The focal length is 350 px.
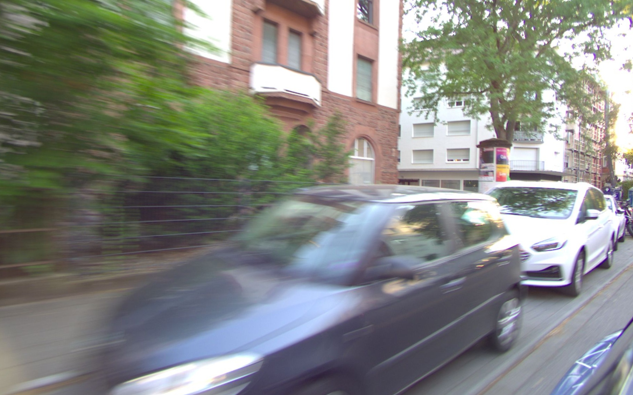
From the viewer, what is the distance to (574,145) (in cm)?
3767

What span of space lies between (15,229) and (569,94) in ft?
58.2

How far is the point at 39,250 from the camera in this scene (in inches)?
164

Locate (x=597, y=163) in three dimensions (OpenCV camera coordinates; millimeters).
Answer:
(38371, -4530, 48265)

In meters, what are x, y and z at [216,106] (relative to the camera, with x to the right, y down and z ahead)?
(-2.07, -1.82, 7.11)

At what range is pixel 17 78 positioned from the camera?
13.2 feet

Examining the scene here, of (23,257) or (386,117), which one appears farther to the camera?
(386,117)

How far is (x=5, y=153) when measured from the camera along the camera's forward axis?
4418 millimetres

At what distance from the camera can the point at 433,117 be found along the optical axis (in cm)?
3661

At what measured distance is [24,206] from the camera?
439cm

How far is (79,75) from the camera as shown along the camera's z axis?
3339 millimetres

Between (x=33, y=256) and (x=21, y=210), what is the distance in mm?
576

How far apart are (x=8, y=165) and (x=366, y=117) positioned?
14.4 meters

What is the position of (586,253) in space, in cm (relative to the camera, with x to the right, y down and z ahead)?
(395, 79, 520)

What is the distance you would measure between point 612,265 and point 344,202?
7.43 meters

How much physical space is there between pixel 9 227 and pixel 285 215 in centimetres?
353

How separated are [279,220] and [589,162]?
164 feet

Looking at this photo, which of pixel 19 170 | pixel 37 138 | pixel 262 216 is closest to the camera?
pixel 262 216

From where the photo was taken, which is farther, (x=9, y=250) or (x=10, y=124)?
(x=10, y=124)

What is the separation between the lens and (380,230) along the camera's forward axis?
13.9 ft

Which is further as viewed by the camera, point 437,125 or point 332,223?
point 437,125

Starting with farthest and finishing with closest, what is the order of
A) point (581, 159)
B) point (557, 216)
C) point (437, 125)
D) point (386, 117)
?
point (581, 159) → point (437, 125) → point (386, 117) → point (557, 216)

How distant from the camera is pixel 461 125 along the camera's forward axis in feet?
117
